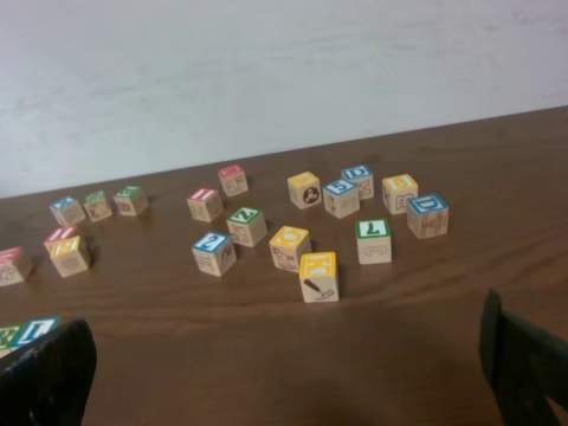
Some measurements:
From the image, the width of the yellow cube @ (x=400, y=187) is estimated at 35 mm.
The distance between the lens and the yellow cube @ (x=400, y=187) is 411 mm.
From where the picture was taken, the block @ (x=320, y=284) is about 321 mm away.
A gripper closing on the block @ (x=320, y=284) needs an opening of about 30 mm.
